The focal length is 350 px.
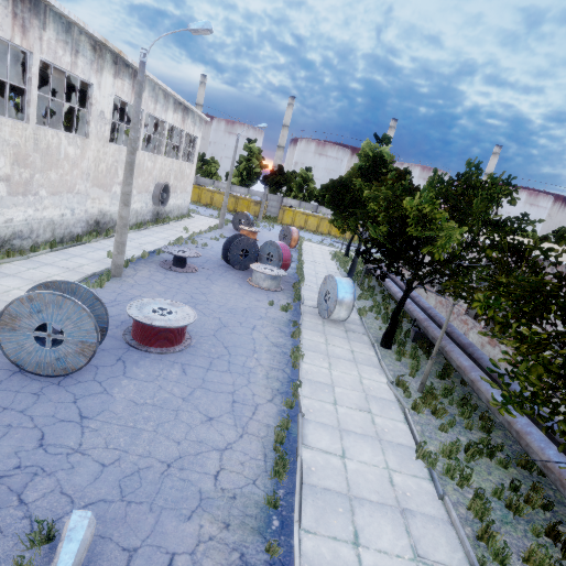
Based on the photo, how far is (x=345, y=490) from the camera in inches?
278

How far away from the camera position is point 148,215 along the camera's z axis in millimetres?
27338

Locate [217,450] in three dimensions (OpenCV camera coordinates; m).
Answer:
(-1.35, 3.40, 7.17)

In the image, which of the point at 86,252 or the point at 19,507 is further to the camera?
the point at 86,252

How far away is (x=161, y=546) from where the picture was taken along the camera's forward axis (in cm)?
515

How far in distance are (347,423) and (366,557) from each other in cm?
346

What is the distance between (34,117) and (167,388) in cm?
1304

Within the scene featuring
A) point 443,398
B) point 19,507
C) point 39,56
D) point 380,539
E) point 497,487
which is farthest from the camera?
point 39,56

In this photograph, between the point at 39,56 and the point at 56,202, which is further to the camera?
the point at 56,202

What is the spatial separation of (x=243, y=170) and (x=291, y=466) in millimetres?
56501

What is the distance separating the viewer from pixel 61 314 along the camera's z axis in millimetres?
7566

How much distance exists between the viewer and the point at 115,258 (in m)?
14.7

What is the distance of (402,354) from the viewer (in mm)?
14247

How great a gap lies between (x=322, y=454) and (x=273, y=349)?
4.69 m

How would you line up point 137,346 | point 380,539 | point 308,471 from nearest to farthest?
point 380,539 < point 308,471 < point 137,346

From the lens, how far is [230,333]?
41.2ft

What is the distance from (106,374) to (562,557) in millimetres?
10074

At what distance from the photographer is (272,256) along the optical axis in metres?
22.2

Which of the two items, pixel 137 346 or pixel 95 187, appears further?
pixel 95 187

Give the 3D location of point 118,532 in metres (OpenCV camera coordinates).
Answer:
(-2.44, 3.68, 5.17)

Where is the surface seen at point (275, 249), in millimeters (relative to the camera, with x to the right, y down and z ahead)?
(-479, -2051, 21248)

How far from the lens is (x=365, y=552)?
593 cm

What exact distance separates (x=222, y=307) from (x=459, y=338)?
970cm
